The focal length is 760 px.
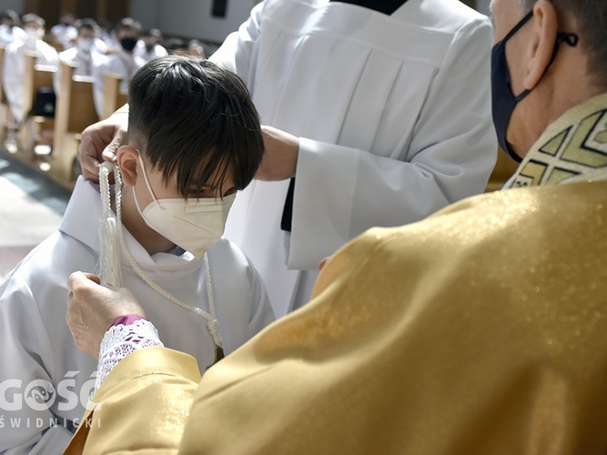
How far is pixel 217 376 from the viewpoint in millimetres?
812

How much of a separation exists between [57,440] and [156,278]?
38 centimetres

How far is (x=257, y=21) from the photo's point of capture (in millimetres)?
2196

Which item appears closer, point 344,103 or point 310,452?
point 310,452

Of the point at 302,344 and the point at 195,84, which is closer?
the point at 302,344

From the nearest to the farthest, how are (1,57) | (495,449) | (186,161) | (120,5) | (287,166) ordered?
(495,449) < (186,161) < (287,166) < (1,57) < (120,5)

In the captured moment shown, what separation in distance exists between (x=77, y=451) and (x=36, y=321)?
1.38 ft

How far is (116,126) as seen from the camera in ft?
5.78

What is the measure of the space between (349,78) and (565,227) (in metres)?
1.38

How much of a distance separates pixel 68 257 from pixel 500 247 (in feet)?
3.61

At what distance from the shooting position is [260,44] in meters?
2.13

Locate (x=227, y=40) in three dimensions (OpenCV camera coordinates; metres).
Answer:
(-0.22, -0.55, 2.21)

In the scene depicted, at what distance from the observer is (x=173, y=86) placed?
153cm

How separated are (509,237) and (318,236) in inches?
47.4

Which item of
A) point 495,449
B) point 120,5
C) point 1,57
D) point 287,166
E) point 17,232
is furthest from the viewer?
point 120,5

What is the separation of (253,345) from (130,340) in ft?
1.32

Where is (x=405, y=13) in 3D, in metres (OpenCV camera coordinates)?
(0.28, -0.58, 2.04)

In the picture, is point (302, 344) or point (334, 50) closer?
point (302, 344)

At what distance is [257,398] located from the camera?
77cm

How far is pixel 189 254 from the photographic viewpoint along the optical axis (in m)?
1.76

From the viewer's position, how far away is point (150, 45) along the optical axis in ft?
41.2

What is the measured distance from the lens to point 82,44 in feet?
36.6

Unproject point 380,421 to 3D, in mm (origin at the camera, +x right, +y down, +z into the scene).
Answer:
(73, 183, 712)
